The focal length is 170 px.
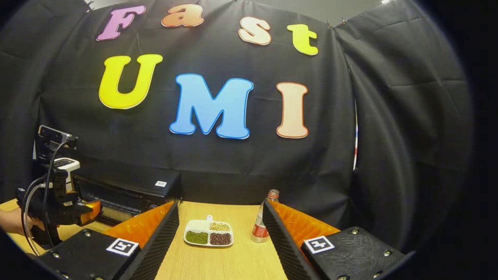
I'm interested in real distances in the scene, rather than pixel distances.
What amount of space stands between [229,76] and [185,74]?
0.690ft

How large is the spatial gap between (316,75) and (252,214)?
89.5 cm

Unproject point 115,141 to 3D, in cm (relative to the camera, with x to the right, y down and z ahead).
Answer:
(-59.4, 1.5, 59.6)

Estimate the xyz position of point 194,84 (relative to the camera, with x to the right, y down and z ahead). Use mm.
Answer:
(-232, -278, 683)

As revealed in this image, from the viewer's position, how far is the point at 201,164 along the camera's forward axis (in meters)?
0.694

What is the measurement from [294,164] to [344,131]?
0.384m

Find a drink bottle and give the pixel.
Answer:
(260, 225)

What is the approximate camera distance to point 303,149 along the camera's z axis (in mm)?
818

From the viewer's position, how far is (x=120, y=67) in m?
0.591

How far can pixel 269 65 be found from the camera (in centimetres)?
80.1

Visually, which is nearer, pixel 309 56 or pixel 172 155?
pixel 172 155

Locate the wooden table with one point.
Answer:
[222, 277]

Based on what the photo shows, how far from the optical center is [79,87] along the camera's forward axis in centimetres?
50.7

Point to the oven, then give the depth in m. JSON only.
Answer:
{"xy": [127, 193], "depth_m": 0.342}

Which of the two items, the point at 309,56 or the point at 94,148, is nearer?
the point at 94,148

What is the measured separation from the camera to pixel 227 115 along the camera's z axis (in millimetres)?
715

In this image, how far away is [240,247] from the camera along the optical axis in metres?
0.423

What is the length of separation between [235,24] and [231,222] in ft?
3.760

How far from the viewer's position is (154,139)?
2.112ft
